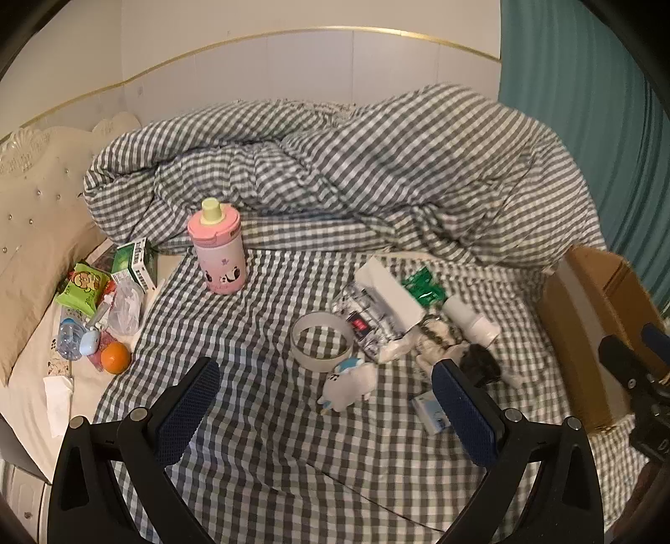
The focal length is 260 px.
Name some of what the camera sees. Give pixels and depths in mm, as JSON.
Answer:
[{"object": "bunched checked duvet", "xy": [356, 175], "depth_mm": 375}, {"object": "white jar", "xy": [471, 320], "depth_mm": 325}, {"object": "green packet", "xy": [424, 288], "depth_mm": 379}, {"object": "tape roll", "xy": [321, 341], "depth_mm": 347}, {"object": "white box", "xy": [392, 295], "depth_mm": 319}, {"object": "pink bottle", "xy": [218, 251], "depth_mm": 355}]

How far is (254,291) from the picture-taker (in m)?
0.428

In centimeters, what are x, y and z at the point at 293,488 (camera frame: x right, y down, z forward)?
(-3.2, 20.4, 20.2)

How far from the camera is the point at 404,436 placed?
0.249 meters

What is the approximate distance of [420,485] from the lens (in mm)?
202

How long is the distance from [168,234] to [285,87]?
94.4cm

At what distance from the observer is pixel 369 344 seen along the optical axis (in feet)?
1.060

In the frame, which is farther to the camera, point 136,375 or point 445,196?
point 445,196

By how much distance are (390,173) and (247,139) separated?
29.0cm

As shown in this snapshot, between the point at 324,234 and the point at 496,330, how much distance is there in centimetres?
32.4

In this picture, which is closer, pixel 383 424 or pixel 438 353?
pixel 383 424

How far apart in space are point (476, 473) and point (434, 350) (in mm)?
170

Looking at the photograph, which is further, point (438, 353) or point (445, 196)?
point (445, 196)

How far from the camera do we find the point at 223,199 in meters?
0.434

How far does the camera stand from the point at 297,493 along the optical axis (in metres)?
0.198

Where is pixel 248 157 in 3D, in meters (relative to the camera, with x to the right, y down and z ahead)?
(-0.142, -0.238, 0.420)

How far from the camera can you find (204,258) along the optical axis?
36.5 centimetres

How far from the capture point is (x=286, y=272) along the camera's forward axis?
0.448 m
